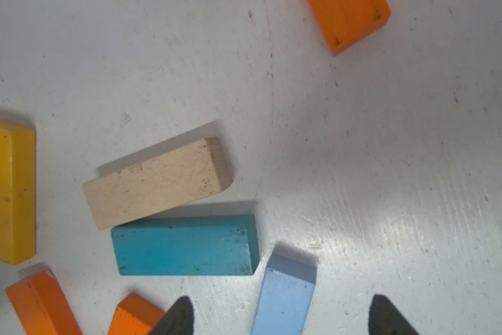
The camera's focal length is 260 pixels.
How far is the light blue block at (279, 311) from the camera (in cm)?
13.5
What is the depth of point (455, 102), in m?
0.12
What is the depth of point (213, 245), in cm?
14.7
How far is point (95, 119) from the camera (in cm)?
16.2
